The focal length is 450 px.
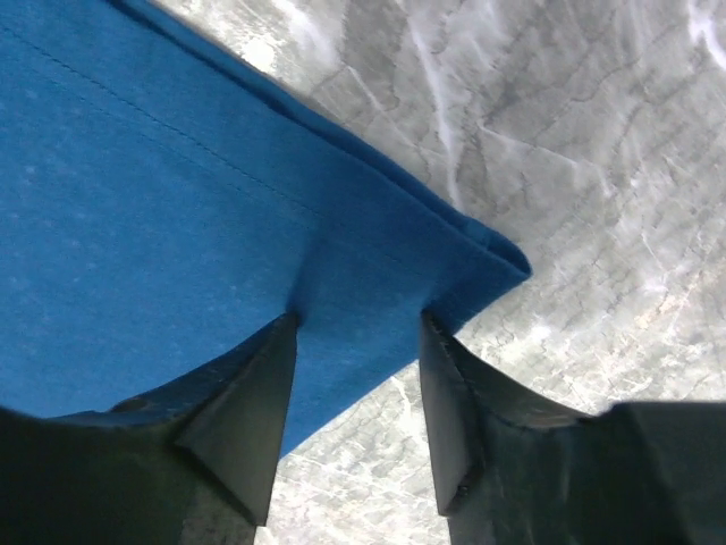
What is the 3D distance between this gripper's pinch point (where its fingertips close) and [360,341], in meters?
0.009

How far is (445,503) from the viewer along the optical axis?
3.86 inches

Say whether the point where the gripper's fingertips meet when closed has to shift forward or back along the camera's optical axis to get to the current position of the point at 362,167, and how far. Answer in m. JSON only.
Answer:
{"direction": "back", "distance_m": 0.033}

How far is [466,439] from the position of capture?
7.4cm

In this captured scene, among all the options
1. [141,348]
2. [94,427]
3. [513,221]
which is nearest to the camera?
[94,427]

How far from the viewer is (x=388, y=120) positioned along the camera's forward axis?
0.359ft

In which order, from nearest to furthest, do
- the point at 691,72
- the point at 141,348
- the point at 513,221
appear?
the point at 691,72 → the point at 513,221 → the point at 141,348

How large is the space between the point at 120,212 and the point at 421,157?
0.089m

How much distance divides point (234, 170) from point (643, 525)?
0.374 feet

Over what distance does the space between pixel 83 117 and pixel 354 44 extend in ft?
0.237

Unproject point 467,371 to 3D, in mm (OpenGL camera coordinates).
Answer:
(20, -22, -95)

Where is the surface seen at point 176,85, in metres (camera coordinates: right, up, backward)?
(-0.047, 0.044, -0.107)

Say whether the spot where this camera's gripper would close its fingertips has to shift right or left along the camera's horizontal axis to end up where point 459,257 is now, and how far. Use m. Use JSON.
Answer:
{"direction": "right", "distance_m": 0.031}

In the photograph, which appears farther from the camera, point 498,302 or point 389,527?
point 389,527

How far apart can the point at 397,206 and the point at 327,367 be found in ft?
0.238

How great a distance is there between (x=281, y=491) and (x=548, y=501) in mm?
212

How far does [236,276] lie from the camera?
0.468 ft

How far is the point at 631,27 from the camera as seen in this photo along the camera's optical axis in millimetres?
94

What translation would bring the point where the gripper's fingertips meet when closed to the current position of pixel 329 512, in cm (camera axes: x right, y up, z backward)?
(-1.8, -11.3, -9.1)

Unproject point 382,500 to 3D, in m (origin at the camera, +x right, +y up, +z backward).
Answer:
(0.006, -0.118, -0.228)

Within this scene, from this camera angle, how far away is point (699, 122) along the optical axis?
10.5 centimetres

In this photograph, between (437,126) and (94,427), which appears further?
(437,126)

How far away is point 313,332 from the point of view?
0.507ft

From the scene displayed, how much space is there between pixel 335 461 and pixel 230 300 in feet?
0.338

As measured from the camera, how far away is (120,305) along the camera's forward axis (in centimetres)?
15.5

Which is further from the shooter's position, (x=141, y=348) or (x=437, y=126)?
(x=141, y=348)

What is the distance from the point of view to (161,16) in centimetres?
9.8
